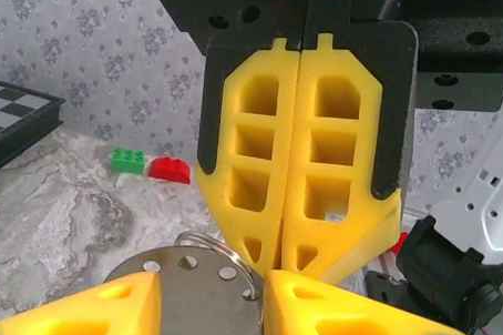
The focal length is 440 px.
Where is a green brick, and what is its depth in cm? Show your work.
Pixel: (126, 160)
Endpoints: (112, 158), (144, 163)
Size in the image = sqrt((144 - 112)^2 + (163 - 158)^2) = 32 px
Actual size ≈ 4.6 cm
Depth = focal length * actual size / size in the image = 440 * 4.6 / 32 = 63.2 cm
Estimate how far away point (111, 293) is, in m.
0.080
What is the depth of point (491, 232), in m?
0.369
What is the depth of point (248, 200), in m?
0.116
